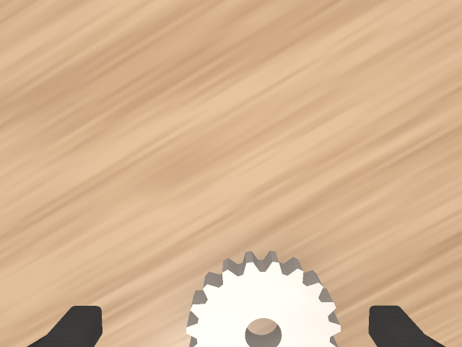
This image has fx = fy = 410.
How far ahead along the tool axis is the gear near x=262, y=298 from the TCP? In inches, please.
0.2 in
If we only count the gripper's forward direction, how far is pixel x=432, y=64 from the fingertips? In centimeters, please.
1.4 cm
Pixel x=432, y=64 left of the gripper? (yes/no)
no
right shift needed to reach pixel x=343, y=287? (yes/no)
yes
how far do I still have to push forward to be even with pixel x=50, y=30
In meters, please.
0.014 m
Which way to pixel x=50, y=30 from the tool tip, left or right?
left
